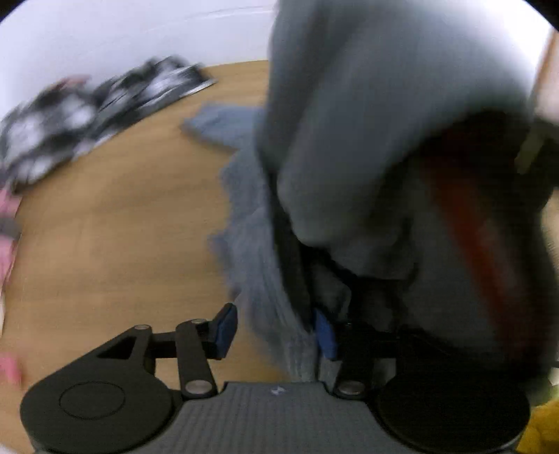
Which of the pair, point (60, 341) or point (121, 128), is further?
point (121, 128)

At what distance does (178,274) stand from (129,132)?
1.093 feet

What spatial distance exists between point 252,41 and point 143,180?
466 millimetres

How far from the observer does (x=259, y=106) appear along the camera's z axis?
41.7 centimetres

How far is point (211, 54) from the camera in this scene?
52.6 centimetres

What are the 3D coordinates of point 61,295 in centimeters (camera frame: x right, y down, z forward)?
(-26.6, 6.8, 24.2)

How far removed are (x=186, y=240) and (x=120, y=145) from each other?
271mm

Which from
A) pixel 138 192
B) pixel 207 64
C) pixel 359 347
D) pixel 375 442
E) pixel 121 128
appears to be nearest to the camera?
pixel 375 442

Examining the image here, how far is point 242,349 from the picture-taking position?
0.709 ft

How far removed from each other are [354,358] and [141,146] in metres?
0.437

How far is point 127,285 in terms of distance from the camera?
0.250 meters

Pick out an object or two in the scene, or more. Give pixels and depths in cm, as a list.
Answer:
- light wooden table [105,244]: 27.8 cm

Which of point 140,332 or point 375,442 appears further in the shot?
point 140,332

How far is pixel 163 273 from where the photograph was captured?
25.6 cm

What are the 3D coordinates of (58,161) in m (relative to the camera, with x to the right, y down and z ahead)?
(-0.414, -0.151, 0.358)

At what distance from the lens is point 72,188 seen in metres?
0.342

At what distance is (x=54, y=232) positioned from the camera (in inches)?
11.59

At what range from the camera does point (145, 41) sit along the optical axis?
1.476ft
